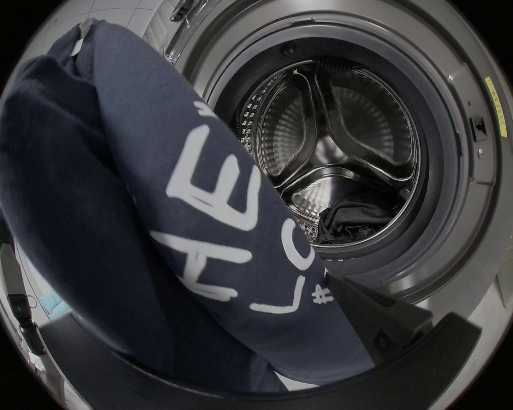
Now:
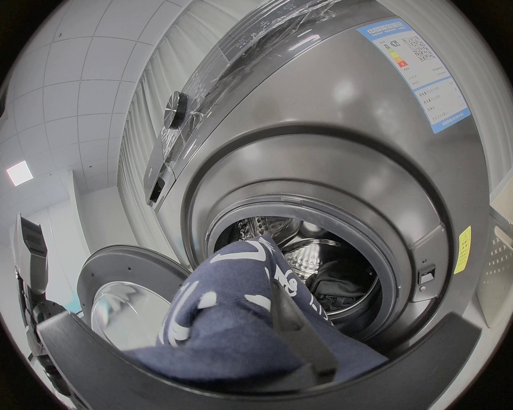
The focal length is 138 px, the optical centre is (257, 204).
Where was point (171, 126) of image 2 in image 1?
[177, 16]
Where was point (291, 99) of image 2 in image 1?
out of view
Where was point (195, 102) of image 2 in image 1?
out of view
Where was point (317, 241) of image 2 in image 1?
[332, 173]
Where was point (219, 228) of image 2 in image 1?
[216, 92]
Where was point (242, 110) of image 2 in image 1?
out of view
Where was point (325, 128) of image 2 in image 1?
out of view
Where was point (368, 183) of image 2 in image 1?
out of view
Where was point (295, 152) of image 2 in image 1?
out of view
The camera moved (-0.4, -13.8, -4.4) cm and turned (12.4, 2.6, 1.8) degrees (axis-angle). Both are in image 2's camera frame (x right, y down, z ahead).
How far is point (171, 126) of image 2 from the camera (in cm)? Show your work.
In image 1: (177, 16)
Lens distortion: too large to triangulate
Depth by eye ≈ 16.6 cm
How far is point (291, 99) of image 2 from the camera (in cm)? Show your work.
In image 1: out of view, so can't triangulate
Depth by eye ≈ 10.1 cm
